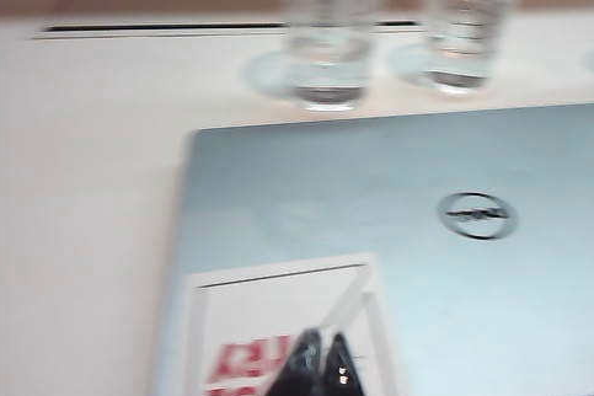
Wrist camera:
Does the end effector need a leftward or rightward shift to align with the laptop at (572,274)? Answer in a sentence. With the gripper as reference, the laptop at (572,274) sits to the right.
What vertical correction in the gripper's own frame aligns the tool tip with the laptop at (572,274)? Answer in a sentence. The gripper's vertical error to the laptop at (572,274), expressed in its own frame, is 12.1 centimetres down.
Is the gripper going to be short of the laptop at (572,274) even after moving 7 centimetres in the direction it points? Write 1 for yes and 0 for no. 1
